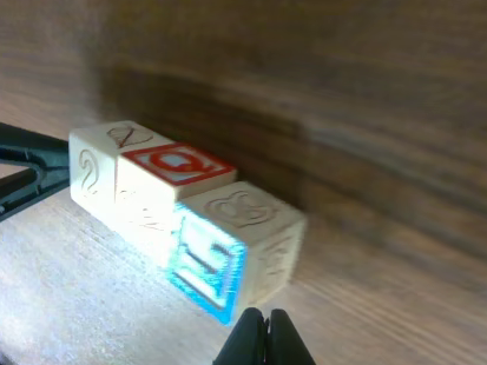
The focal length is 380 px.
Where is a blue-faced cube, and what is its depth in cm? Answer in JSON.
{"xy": [238, 234], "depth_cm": 10.5}
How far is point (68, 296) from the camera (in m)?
0.254
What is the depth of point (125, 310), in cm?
21.1
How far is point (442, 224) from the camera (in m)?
0.099
